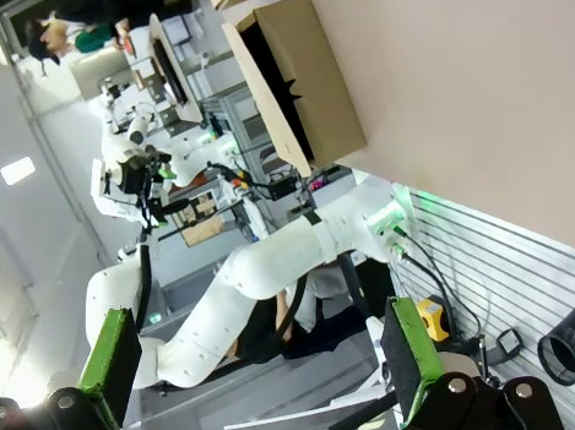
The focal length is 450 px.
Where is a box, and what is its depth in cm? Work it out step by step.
Pixel: (280, 45)
Edges: (264, 8), (331, 163)
Size in the image = √((331 − 264)² + (163 − 8)²) = 169 px
Real size ≈ 23.6 cm
Distance from the camera = focal length × real size ÷ size in the image = 450 × 23.6 ÷ 169 = 62.8 cm
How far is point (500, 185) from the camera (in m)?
0.384
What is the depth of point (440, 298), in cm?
91.5
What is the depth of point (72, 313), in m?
3.960
